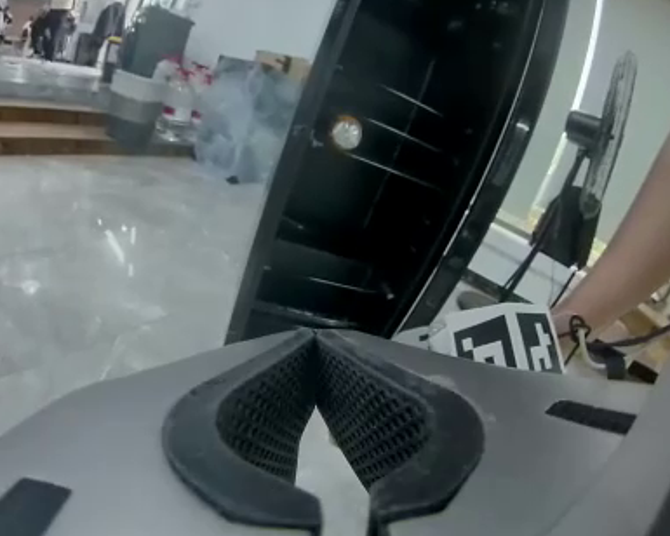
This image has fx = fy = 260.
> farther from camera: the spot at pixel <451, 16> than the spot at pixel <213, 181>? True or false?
False
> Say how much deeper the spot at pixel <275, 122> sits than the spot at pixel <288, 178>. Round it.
Roughly 1.1 metres
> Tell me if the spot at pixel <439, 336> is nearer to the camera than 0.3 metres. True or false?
True
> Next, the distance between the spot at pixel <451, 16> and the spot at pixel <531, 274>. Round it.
Roughly 1.5 metres
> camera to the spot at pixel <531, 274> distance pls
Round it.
Roughly 1.5 metres
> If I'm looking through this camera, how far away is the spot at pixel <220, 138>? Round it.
Roughly 1.5 metres
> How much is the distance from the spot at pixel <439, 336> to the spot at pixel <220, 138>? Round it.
Roughly 1.8 metres
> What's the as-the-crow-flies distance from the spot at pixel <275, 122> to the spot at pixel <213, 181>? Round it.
Roughly 0.6 metres
